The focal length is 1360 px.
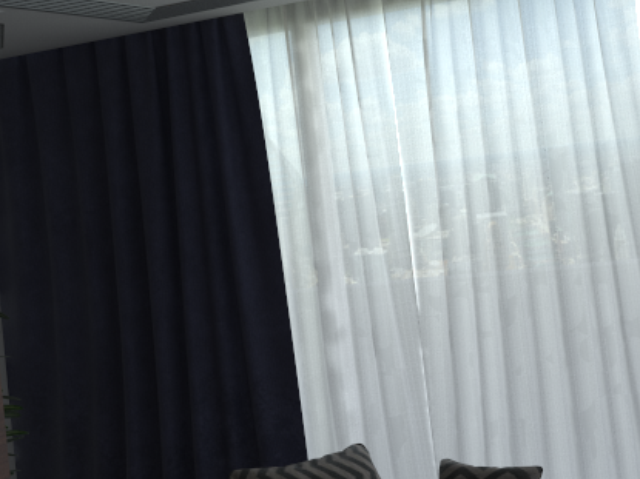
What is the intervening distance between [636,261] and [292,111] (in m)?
1.70

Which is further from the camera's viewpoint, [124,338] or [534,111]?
[124,338]

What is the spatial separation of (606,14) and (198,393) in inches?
98.1

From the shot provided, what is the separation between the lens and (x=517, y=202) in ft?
18.3

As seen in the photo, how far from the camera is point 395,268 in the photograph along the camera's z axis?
5.85m

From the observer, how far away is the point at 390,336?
5911mm

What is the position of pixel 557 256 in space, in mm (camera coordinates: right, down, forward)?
(954, 68, 5444)

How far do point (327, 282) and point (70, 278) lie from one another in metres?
1.36

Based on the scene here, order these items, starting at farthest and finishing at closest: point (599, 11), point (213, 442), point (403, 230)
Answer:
point (213, 442), point (403, 230), point (599, 11)

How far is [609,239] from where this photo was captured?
5328 mm

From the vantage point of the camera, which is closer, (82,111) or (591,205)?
(591,205)

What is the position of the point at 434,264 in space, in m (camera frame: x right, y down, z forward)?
(0.49, 0.10, 5.79)

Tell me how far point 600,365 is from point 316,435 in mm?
1360

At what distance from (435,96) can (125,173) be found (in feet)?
5.29

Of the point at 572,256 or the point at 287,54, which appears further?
the point at 287,54

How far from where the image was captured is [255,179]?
6.09 metres

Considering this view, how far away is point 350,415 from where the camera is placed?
237 inches

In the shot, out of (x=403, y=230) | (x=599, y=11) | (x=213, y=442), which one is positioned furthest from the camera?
(x=213, y=442)

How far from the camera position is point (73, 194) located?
21.6 ft

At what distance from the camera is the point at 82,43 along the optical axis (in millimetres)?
6472

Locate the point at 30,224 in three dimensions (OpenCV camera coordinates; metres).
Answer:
(-1.39, -0.08, 6.71)

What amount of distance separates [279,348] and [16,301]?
1452 mm

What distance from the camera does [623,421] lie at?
17.8ft
